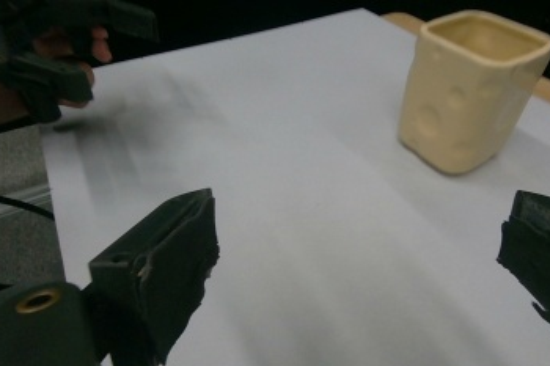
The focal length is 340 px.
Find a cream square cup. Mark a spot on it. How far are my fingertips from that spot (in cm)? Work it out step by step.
Where the fingertips would meet: at (351, 208), depth ≈ 11.2 cm
Cream square cup: at (461, 101), depth ≈ 25.4 cm
Forward = object depth - fingertip depth = 25.4 - 11.2 = 14.2 cm
Right of the fingertips ≈ 9.3 cm
Down from the fingertips ≈ -7.1 cm
Total distance = √(forward² + right² + down²) = √(14.2² + 9.3² + (-7.1)²) = 18.4 cm
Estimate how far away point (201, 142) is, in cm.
33.6
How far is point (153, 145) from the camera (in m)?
0.331
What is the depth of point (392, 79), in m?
0.431
